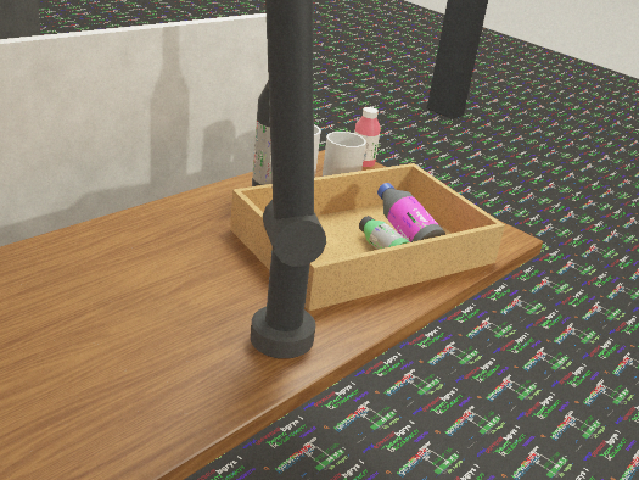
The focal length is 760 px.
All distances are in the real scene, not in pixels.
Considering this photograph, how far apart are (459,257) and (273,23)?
1.893ft

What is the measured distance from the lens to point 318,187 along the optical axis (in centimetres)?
135.4

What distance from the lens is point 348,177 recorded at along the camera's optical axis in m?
1.38

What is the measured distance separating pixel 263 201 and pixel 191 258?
0.17 m

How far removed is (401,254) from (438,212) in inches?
10.48

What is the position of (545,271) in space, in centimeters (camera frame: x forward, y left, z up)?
(277.0, -84.1, -11.4)

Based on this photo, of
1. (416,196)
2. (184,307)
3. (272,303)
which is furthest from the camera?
(416,196)

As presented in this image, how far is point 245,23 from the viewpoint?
5.071 ft

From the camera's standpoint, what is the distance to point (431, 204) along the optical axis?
142.3cm

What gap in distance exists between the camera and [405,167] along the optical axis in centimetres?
144.4

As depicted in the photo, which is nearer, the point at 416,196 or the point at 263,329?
the point at 263,329

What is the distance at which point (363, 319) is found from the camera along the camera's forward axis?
1119 millimetres

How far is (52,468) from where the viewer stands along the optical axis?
823 millimetres

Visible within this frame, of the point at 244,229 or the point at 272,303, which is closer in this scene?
the point at 272,303

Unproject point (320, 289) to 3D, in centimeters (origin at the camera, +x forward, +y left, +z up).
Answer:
(111.5, -0.2, -7.2)

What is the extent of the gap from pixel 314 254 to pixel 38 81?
0.61 metres

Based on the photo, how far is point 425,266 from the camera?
1.22 metres

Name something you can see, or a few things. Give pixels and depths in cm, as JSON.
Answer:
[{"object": "bottle", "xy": [380, 233], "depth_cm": 127.1}, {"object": "mug", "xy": [343, 155], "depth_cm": 148.2}]
